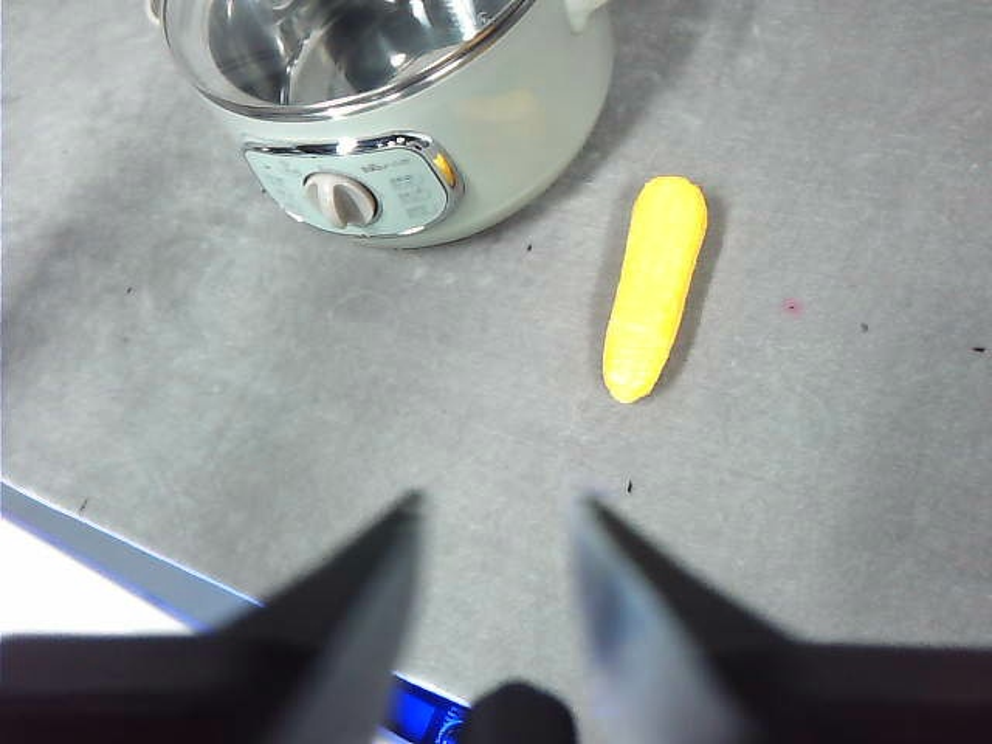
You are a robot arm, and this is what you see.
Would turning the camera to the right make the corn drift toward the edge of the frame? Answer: No
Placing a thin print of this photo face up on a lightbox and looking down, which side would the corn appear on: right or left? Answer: Right
